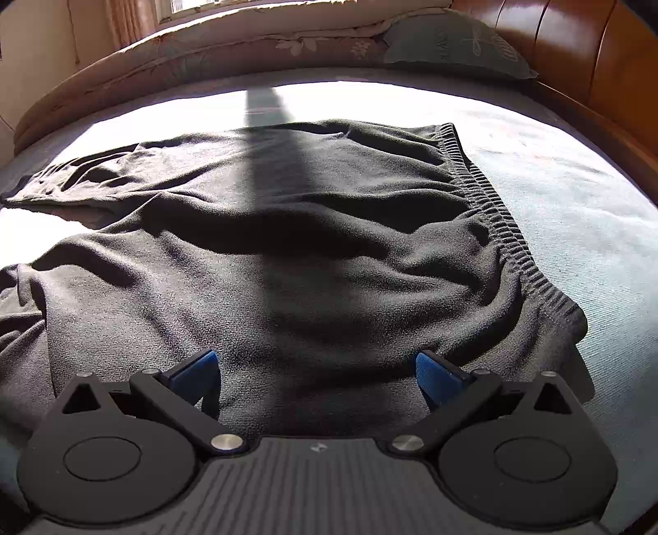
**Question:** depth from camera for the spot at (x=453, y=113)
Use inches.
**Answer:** 16.1in from the camera.

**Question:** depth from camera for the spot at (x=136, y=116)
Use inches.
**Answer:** 20.8in from the camera.

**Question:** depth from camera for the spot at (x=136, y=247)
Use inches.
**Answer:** 8.1in from the camera.

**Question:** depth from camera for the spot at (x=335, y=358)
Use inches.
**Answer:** 5.8in from the camera.

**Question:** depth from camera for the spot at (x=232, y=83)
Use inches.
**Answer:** 24.8in from the camera.

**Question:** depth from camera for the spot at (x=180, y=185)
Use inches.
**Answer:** 10.7in from the camera.

